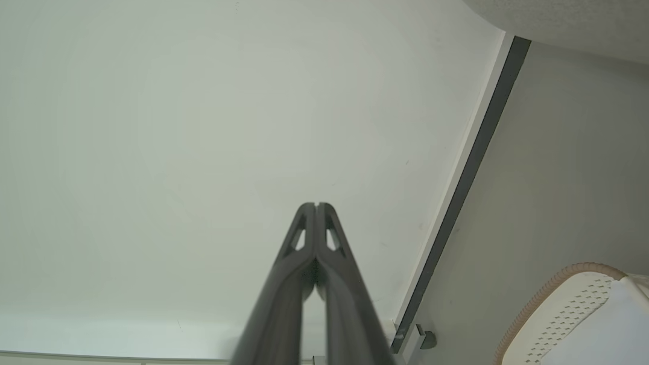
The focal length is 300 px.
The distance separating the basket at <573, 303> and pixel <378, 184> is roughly nineteen inches.
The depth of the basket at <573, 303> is sixteen inches.
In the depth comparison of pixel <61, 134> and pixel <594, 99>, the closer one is pixel <594, 99>.
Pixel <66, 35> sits twenty-two inches from the camera.
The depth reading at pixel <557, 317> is seventeen inches.
